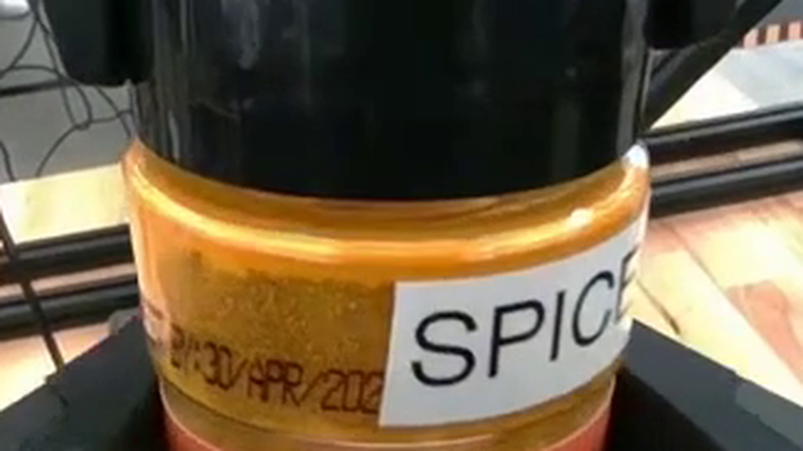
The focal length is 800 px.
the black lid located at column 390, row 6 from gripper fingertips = 6 centimetres
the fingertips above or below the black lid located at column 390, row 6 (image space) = below
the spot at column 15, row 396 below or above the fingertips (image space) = below
